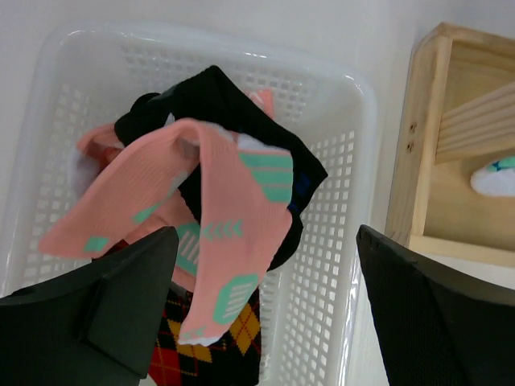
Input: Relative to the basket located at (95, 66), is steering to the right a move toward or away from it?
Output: away from
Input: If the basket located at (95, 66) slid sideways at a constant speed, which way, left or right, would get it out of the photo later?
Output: right
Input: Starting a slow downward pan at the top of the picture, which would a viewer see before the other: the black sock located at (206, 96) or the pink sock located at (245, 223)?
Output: the black sock
